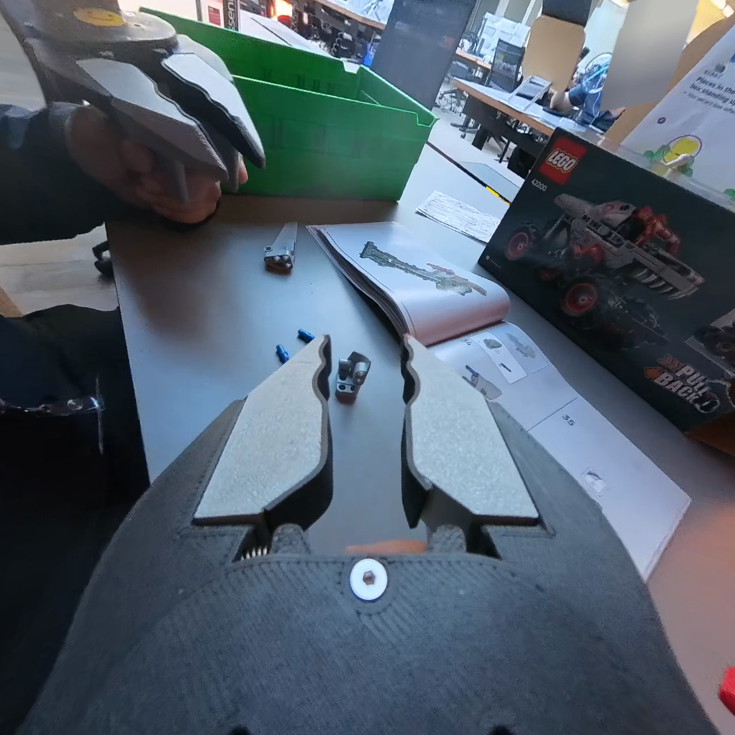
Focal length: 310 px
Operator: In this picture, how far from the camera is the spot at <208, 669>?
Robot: approx. 1.6 inches
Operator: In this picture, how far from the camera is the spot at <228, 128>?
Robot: approx. 6.8 inches
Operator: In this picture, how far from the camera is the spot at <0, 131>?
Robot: approx. 9.1 inches
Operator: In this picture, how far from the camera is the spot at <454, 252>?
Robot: approx. 15.2 inches
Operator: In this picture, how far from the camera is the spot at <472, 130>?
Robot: approx. 162.8 inches
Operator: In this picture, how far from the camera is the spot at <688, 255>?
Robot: approx. 9.3 inches
